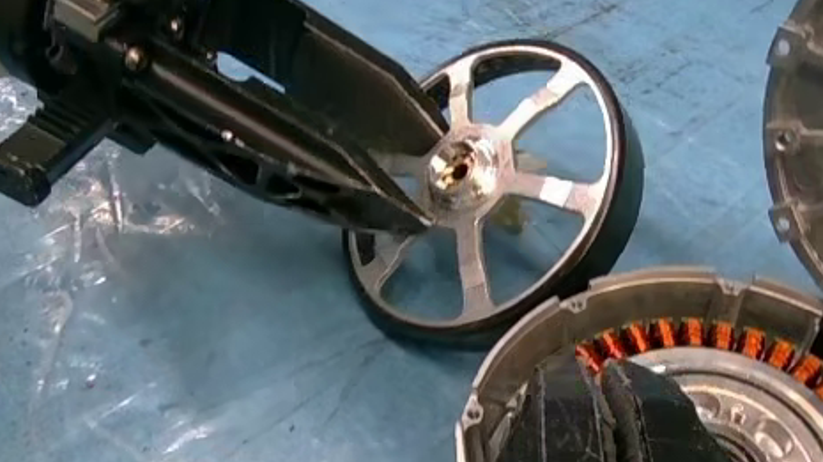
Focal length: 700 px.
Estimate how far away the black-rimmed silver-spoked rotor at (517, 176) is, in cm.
17.6
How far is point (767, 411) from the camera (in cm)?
13.5
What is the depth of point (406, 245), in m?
0.20
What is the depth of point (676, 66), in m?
0.27
